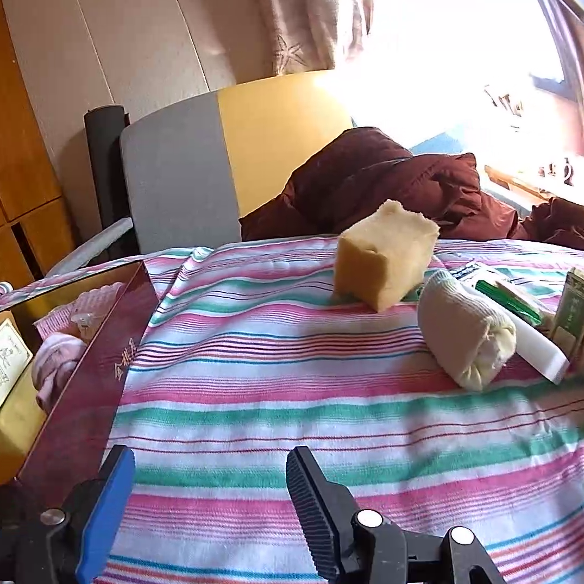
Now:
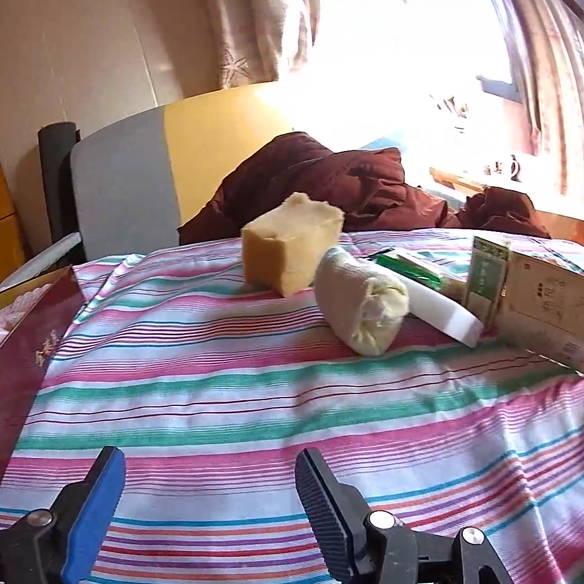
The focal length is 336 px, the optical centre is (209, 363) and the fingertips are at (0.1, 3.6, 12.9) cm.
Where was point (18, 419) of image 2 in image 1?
[97, 442]
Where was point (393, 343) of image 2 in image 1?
[494, 379]
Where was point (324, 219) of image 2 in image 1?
[420, 233]
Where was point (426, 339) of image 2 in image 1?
[519, 374]
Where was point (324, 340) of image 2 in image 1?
[426, 369]
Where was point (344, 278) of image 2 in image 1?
[458, 311]
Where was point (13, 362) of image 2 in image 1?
[89, 374]
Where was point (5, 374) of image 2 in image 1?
[81, 389]
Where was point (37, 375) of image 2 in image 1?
[115, 389]
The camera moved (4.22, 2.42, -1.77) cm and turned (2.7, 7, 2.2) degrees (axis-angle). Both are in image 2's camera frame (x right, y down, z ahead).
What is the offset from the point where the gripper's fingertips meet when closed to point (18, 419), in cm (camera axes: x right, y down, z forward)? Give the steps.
Same point in image 1: (97, 442)
Lens distortion: large, but it mostly cancels out here
Corrected for the turn = (97, 442) rotated by (-2.7, -7, -2.2) degrees = (51, 469)
Disparity in y = 469 − 419 = 50 px
Pixels from centre = 469 − 363 = 106 px
Depth = (focal length × move down − pixels from centre × move ahead) ÷ disparity = (336 × 2.42 − 106 × (-1.77)) ÷ 50 = (813.12 − (-187.62)) ÷ 50 = 1000.74 ÷ 50 = 20.0 cm
Right of the camera ≈ -13.1 cm
Down from the camera ≈ 3.8 cm
Offset = (right, down, depth) − fingertips = (-13.1, 3.8, 20.0) − (0.1, 3.6, 12.9) = (-13.2, 0.2, 7.1) cm
Between the fingers? no
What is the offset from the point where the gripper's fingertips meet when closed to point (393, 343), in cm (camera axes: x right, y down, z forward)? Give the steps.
Same point in image 1: (494, 379)
Lens distortion: large, but it mostly cancels out here
Corrected for the turn = (494, 379) rotated by (-2.7, -7, -2.2) degrees = (431, 384)
Disparity in y = 384 − 343 = 41 px
Pixels from centre = 384 − 363 = 21 px
Depth = (focal length × move down − pixels from centre × move ahead) ÷ disparity = (336 × 2.42 − 21 × (-1.77)) ÷ 41 = (813.12 − (-37.17)) ÷ 41 = 850.29 ÷ 41 = 20.7 cm
Right of the camera ≈ 12.7 cm
Down from the camera ≈ -1.4 cm
Offset = (right, down, depth) − fingertips = (12.7, -1.4, 20.7) − (0.1, 3.6, 12.9) = (12.6, -5.0, 7.8) cm
Between the fingers? no
